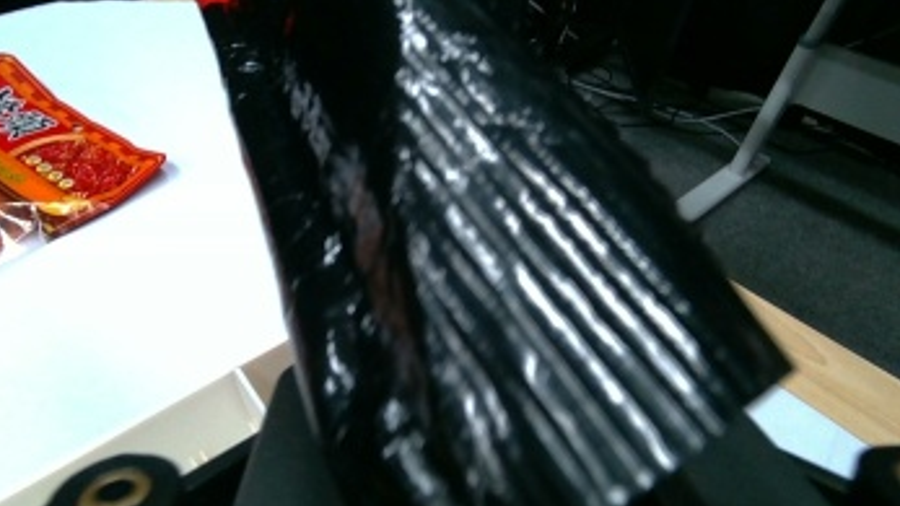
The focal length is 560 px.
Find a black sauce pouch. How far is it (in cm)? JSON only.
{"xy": [535, 349], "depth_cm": 5.3}
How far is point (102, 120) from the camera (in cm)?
40.8
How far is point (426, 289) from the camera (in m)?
0.06
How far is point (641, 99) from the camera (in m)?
1.73
